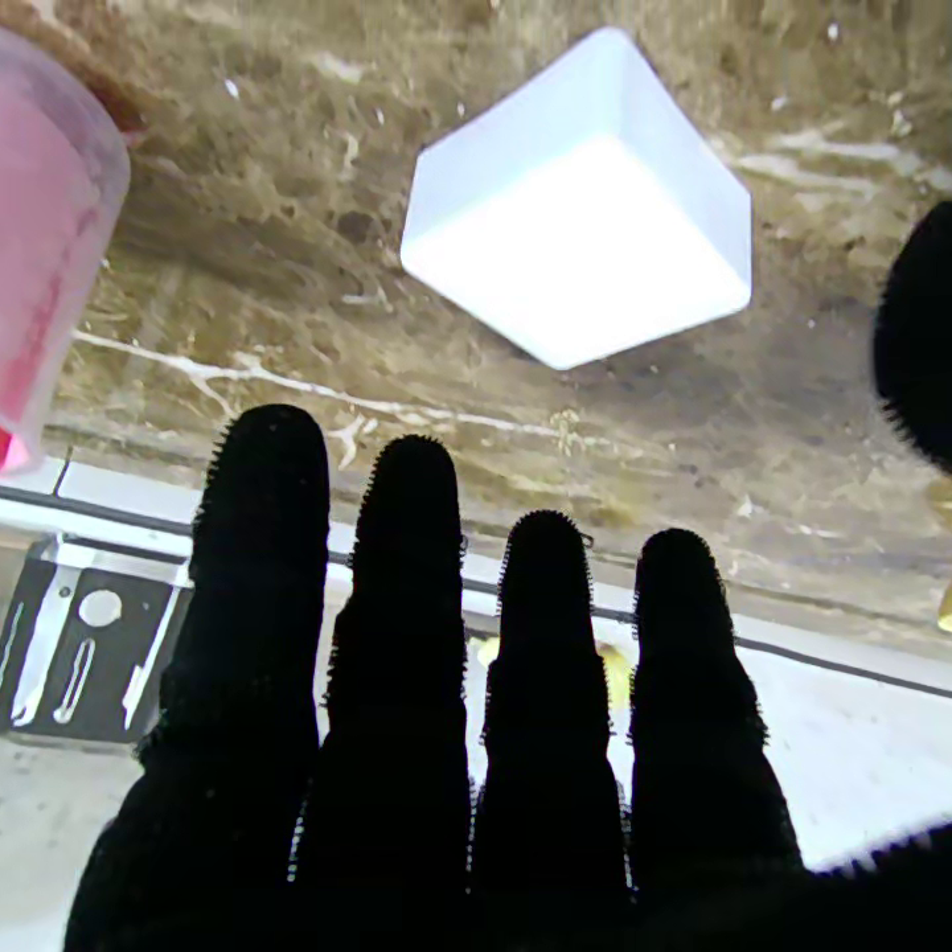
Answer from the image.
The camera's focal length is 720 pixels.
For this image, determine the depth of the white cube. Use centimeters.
~13.8cm.
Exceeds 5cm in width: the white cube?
Yes.
